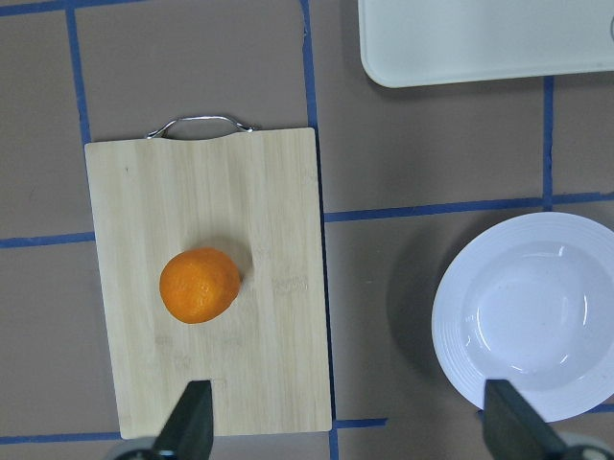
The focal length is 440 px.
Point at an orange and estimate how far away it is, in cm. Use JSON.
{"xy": [199, 280], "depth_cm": 41.7}
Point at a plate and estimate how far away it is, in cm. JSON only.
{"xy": [523, 310], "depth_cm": 48.2}
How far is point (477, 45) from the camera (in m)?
0.44
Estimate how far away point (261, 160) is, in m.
0.47
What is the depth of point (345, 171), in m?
0.47
